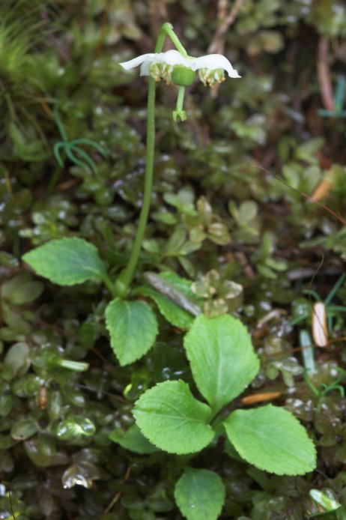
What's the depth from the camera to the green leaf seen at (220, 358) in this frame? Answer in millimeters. 146mm
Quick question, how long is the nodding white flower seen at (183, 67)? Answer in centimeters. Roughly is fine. 2cm
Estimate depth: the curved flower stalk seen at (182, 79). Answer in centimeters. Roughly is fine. 13cm
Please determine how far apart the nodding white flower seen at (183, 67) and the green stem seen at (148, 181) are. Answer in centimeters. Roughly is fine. 2cm
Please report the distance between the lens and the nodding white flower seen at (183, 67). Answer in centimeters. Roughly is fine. 13cm
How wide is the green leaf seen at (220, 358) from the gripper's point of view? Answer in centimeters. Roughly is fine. 1cm
